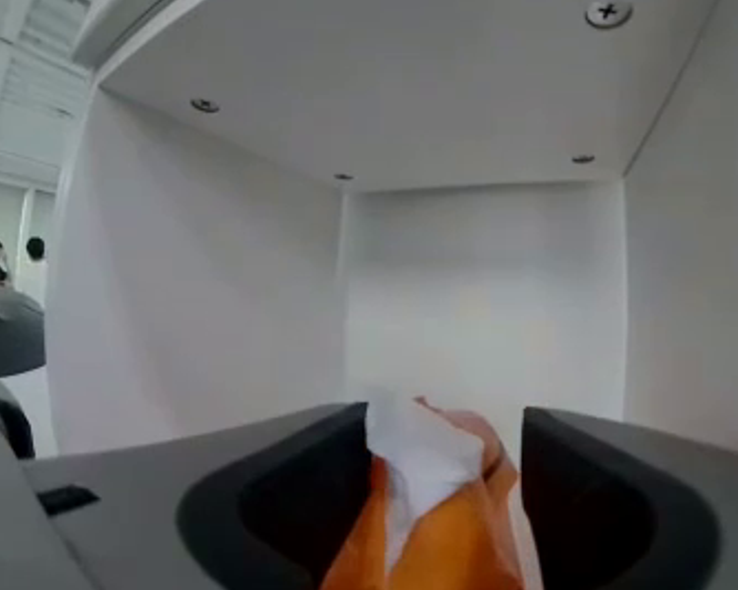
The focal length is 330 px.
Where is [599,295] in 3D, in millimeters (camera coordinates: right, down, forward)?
(152, 5, 189)

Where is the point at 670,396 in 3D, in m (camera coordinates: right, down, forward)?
(0.132, 0.053, 0.112)

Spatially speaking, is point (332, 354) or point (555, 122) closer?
point (555, 122)

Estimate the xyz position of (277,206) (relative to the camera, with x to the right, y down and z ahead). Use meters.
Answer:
(-0.067, -0.061, 0.237)

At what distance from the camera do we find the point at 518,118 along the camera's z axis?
129 mm

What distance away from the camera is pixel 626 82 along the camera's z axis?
8.5cm

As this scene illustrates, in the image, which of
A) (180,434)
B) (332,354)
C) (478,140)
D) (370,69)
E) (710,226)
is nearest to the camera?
(710,226)

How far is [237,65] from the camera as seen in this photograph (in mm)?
120

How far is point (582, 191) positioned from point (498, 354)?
0.13 meters

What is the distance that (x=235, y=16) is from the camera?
0.09m

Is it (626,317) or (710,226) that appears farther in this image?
(626,317)

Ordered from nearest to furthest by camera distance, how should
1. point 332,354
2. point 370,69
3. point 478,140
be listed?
point 370,69 → point 478,140 → point 332,354

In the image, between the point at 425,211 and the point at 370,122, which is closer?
the point at 370,122

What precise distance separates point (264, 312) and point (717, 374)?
9.82 inches

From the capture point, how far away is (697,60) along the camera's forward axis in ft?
0.19

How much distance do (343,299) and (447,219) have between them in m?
0.12

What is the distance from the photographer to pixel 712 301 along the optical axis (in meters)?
0.07

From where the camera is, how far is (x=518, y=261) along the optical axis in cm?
22.1

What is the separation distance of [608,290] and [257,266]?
0.24 m

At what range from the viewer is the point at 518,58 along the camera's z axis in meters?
0.09

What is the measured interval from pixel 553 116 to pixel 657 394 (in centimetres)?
15.2

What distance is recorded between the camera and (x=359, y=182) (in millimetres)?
259

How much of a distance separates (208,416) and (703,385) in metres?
0.25
